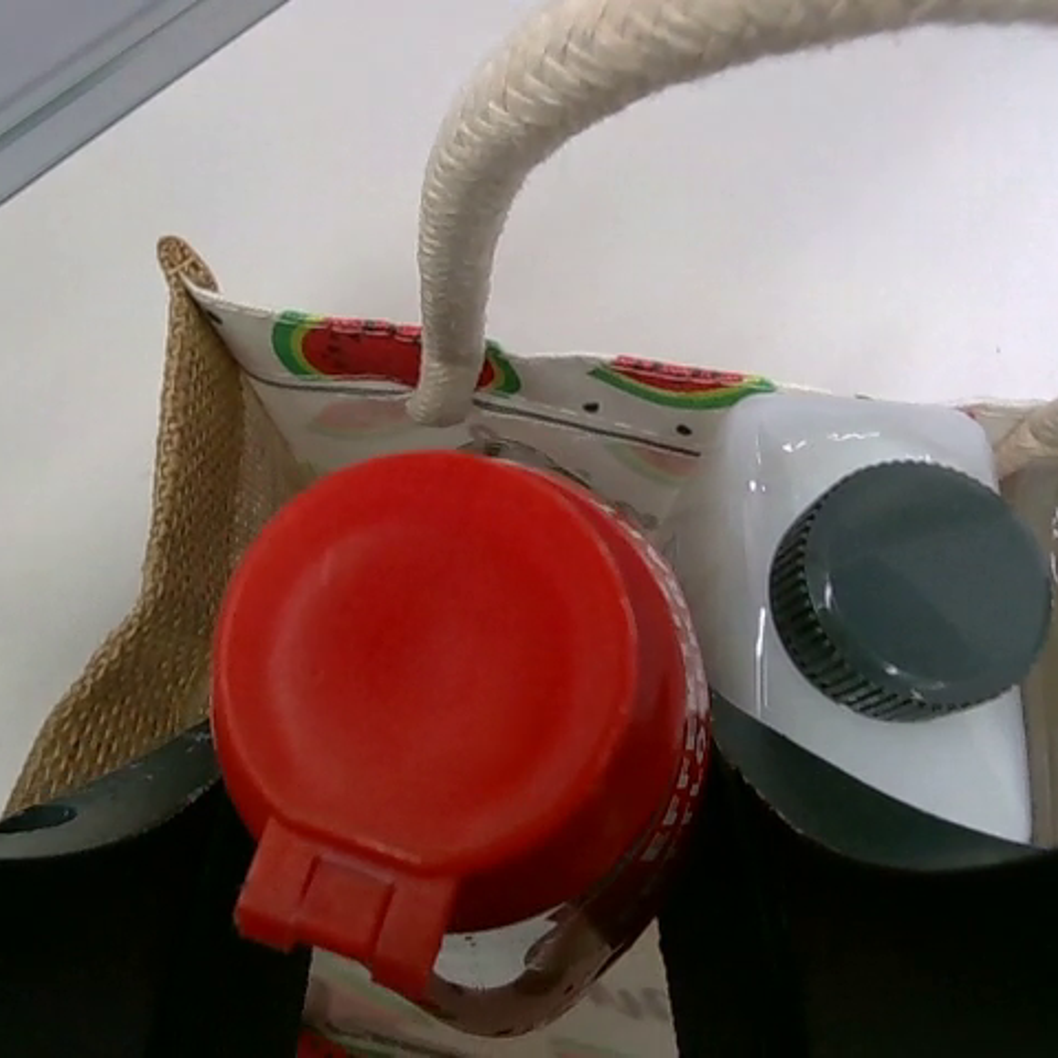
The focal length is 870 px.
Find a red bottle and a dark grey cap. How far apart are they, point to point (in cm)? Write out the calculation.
Red bottle: at (457, 693), depth ≈ 7.3 cm
Dark grey cap: at (909, 583), depth ≈ 11.6 cm
Gap across the image ≈ 5.9 cm
Depth gap = 11.6 - 7.3 = 4.3 cm
Straight-line distance = √(gap across the image² + depth gap²) = √(5.9² + 4.3²) = 7.3 cm
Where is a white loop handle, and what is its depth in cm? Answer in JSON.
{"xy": [589, 56], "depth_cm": 7.4}
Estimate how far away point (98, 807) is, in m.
0.08
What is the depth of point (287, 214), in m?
0.35
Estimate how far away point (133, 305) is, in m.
0.33
